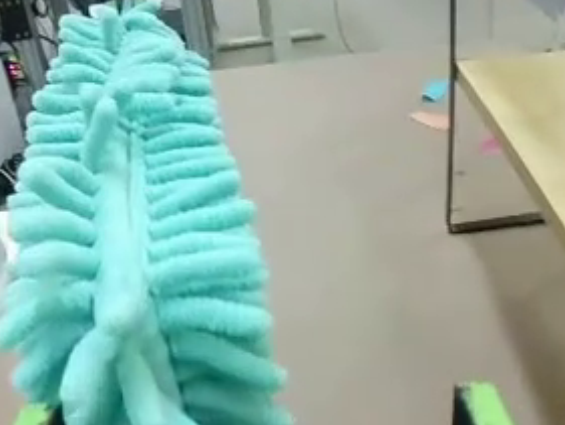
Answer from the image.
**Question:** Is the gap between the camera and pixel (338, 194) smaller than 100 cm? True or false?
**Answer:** True.

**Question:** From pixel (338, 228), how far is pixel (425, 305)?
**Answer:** 12.5 cm

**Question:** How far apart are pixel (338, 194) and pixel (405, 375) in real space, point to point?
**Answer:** Best guess: 23.5 cm.

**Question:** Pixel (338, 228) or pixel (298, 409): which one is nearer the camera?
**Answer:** I'd say pixel (298, 409).

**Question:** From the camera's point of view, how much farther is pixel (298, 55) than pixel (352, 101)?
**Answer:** Something like 223.9 cm.

